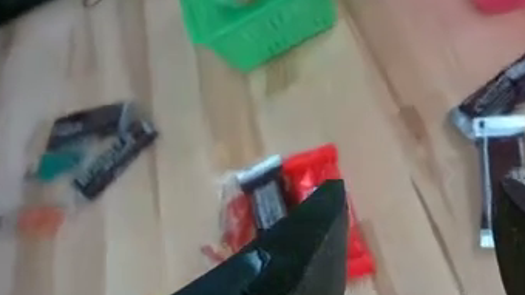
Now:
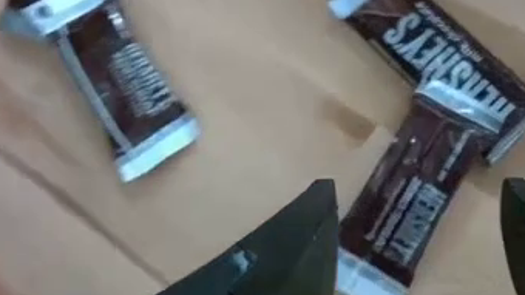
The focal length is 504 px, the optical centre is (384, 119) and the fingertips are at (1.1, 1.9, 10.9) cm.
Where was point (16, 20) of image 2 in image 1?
[461, 120]
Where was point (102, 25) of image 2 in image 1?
[511, 148]
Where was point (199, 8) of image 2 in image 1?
out of view
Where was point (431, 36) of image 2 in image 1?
out of view
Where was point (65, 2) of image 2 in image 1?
[495, 124]
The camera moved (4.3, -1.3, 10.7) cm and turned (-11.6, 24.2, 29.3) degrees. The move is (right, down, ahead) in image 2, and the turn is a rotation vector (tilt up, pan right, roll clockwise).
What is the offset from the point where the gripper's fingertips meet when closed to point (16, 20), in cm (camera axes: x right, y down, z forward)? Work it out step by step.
In image 1: (461, 120)
Lens distortion: small
Corrected for the turn = (461, 120) rotated by (11.6, -24.2, -29.3) degrees = (215, 34)
Disparity in x = 215 - 16 = 199 px
Pixels from centre = 215 - 384 = -169 px
Depth = (focal length * move right - pixels from centre * move ahead) / disparity = (504 * 4.3 - (-169) * 10.7) / 199 = (2167.2 - (-1808.3)) / 199 = 3975.5 / 199 = 20.0 cm
Right of the camera ≈ -14.8 cm
Down from the camera ≈ -4.0 cm
From the fingertips = (right, down, depth) - fingertips = (-14.8, -4.0, 20.0) - (1.1, 1.9, 10.9) = (-15.9, -5.9, 9.1) cm
Would closing now pinch that exact spot? no
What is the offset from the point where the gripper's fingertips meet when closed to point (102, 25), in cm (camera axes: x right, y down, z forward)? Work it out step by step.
In image 1: (511, 148)
Lens distortion: small
Corrected for the turn = (511, 148) rotated by (11.6, -24.2, -29.3) degrees = (275, 37)
Disparity in x = 275 - 102 = 173 px
Pixels from centre = 275 - 384 = -109 px
Depth = (focal length * move right - pixels from centre * move ahead) / disparity = (504 * 4.3 - (-109) * 10.7) / 173 = (2167.2 - (-1166.3)) / 173 = 3333.5 / 173 = 19.3 cm
Right of the camera = (x - centre x) * depth / focal length = (102 - 384) * 19.3 / 504 = -10.8 cm
Down from the camera = (y - centre y) * depth / focal length = (25 - 119) * 19.3 / 504 = -3.6 cm
From the fingertips = (right, down, depth) - fingertips = (-10.8, -3.6, 19.3) - (1.1, 1.9, 10.9) = (-11.9, -5.5, 8.4) cm
Would closing now pinch that exact spot? no
